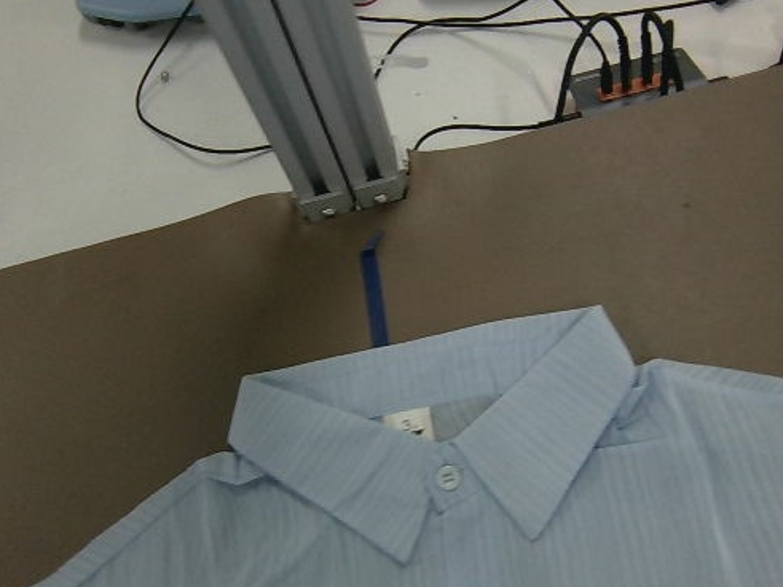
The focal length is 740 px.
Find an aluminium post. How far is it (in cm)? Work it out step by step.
Pixel: (319, 102)
Endpoints: (244, 94), (367, 55)
Span in the image = √((367 - 244)² + (94 - 55)²) = 129 px
True span ≈ 6.3 cm
Distance from the camera = focal length × true span / span in the image = 740 × 6.3 / 129 = 36.1 cm
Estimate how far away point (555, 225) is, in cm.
42.8
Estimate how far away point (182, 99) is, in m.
0.670
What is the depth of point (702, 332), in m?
0.387
